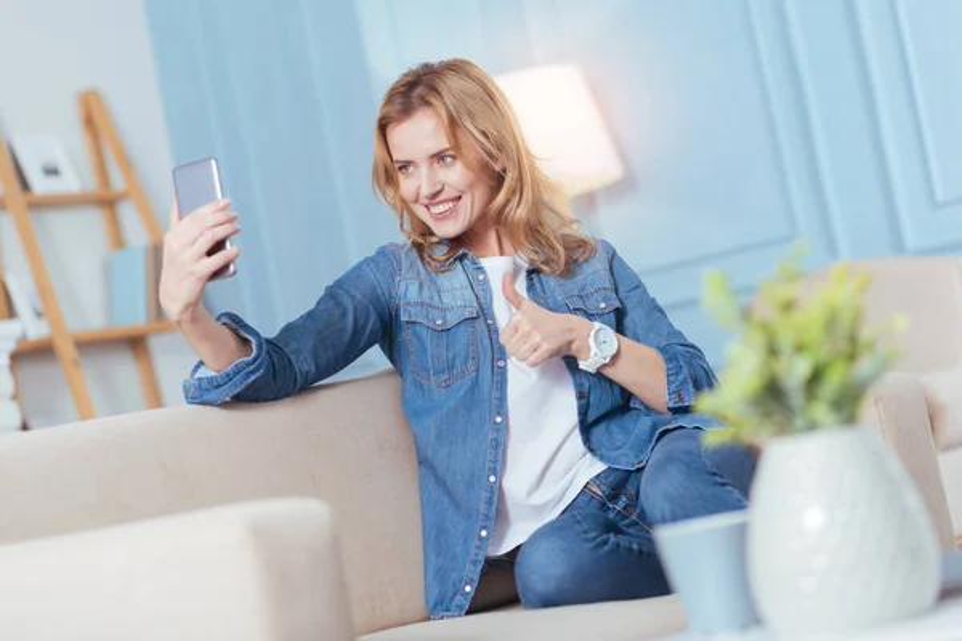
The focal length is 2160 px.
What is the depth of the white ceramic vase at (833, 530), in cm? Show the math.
Endpoints: (844, 427), (844, 631)
Real size ≈ 16.9 cm
Size in the image = 631 - 427 = 204 px
Depth = focal length × real size / size in the image = 2160 × 16.9 / 204 = 178.9 cm
